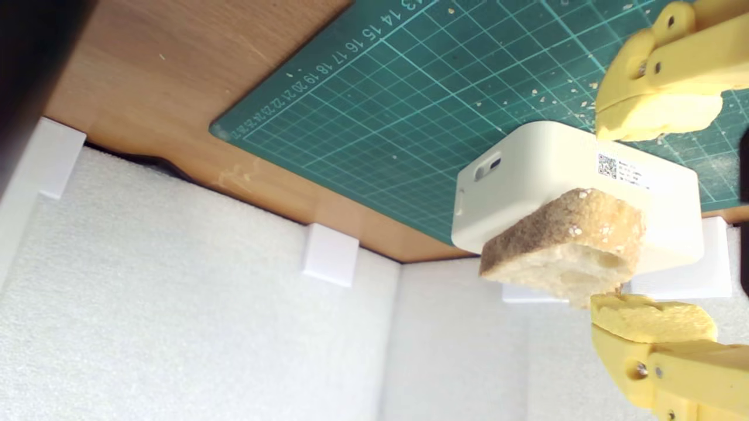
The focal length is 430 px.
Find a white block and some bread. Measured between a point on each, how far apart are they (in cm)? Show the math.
White block: pixel (331, 250), depth ~ 56.0 cm
Bread: pixel (594, 246), depth ~ 22.3 cm
Difference across the image ~ 16.0 cm
Depth difference = 56.0 - 22.3 = 33.7 cm
Straight-line distance = sqrt(difference across the image**2 + depth difference**2) = sqrt(16.0**2 + 33.7**2) = 37.3 cm
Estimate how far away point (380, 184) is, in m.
0.404
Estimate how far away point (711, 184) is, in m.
0.305
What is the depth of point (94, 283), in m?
0.408
